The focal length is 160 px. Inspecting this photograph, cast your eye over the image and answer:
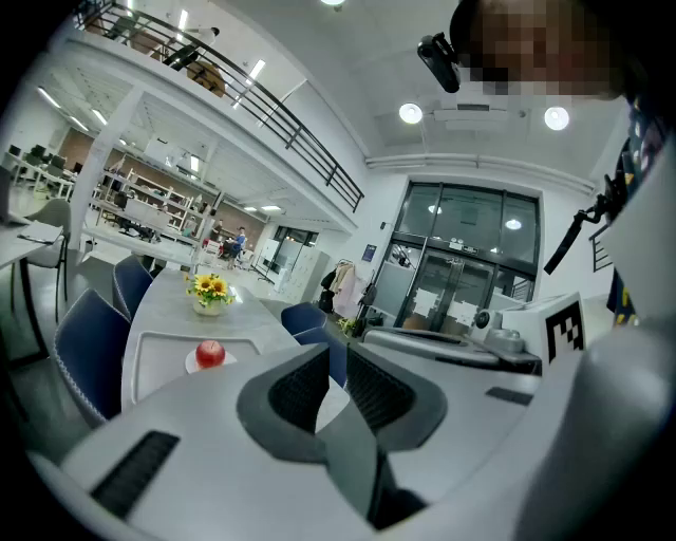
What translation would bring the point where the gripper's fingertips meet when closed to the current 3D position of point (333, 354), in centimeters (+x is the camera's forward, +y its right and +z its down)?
(58.8, -2.8, 35.6)

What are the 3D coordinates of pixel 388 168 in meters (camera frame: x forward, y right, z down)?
(4.019, 1.449, -2.840)

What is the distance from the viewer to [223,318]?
624 mm

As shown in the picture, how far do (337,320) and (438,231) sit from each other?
3.206 m

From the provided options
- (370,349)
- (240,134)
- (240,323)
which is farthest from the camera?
(240,134)

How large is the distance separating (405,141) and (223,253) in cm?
628.5

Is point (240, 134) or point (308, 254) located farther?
point (308, 254)

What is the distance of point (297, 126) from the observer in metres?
2.536

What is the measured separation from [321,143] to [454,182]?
10.990ft

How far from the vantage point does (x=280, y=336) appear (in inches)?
28.55

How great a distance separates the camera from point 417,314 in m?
3.206

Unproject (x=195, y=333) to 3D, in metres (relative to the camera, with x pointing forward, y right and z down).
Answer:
(0.437, -0.507, 0.236)

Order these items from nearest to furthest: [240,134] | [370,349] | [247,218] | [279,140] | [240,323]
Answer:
[370,349]
[240,323]
[240,134]
[279,140]
[247,218]

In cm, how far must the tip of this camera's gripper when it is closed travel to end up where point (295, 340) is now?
74.0

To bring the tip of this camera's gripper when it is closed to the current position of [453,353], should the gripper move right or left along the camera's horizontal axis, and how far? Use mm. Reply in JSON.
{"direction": "right", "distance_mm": 76}

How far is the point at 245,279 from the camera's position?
452.4 cm

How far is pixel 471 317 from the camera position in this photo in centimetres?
259.3

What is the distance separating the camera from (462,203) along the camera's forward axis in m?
3.156

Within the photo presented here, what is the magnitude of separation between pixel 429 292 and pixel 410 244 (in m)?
1.254

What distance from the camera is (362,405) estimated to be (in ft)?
0.269

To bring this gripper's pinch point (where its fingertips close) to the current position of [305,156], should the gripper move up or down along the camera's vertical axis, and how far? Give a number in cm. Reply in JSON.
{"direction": "up", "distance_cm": 237.5}

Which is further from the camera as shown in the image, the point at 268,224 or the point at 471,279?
the point at 268,224

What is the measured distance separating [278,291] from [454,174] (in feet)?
18.964

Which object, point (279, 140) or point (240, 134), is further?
point (279, 140)

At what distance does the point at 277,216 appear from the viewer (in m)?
5.500

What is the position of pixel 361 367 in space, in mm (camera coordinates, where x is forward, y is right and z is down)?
(88, 15, 61)

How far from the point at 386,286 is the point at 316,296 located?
1924 millimetres
